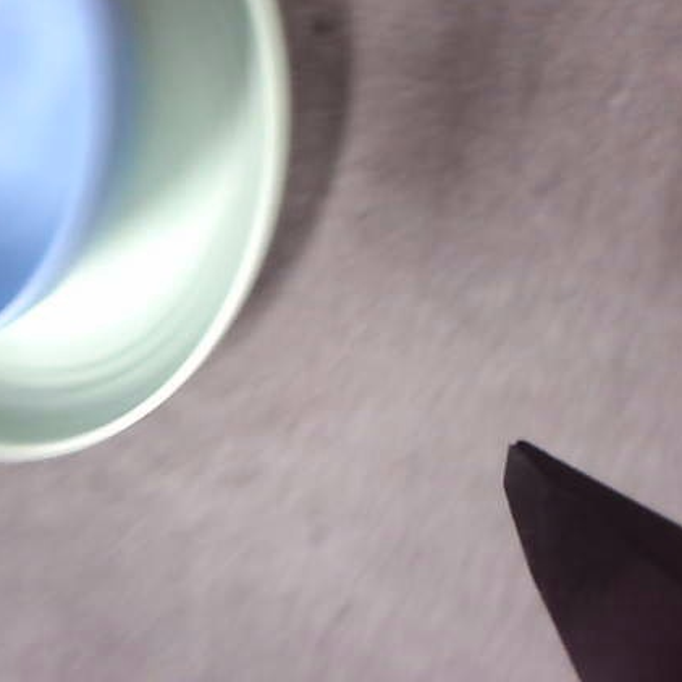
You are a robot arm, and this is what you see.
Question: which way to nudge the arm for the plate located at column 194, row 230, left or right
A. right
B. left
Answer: B

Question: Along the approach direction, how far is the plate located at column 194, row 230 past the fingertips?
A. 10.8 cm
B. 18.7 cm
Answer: A

